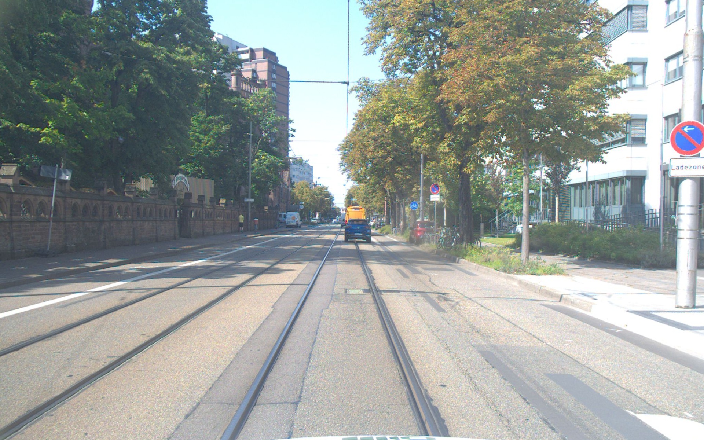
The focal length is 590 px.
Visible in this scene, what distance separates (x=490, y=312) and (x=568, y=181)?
27.2m

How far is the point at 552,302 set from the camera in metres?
12.3

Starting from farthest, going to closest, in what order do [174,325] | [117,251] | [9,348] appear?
[117,251] → [174,325] → [9,348]

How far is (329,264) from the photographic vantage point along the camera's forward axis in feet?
66.9

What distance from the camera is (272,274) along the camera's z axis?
53.7 feet

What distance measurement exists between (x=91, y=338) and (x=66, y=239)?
16.2 meters

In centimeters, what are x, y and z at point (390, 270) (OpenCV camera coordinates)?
(102, 161, 1856)

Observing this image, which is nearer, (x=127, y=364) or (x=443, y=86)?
(x=127, y=364)

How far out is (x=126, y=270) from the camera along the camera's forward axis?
1838 cm

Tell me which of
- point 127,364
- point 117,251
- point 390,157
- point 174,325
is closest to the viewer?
point 127,364

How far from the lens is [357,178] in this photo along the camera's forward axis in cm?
7266

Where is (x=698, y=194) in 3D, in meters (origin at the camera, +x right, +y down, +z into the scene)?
(17.03, -1.06, 29.57)

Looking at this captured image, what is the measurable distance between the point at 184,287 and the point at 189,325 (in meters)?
4.71

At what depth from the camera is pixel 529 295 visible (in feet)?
43.4

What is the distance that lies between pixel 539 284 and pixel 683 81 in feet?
73.8

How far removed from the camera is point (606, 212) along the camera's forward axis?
36.6 m

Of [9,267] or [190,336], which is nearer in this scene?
[190,336]

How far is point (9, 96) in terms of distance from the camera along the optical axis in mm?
20307

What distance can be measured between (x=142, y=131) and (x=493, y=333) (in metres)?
29.7

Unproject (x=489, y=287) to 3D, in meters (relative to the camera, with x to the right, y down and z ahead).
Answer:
(3.23, 1.65, 14.50)

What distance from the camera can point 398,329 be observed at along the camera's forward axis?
8.44 metres

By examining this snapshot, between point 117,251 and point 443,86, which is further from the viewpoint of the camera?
point 117,251

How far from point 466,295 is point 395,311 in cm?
306
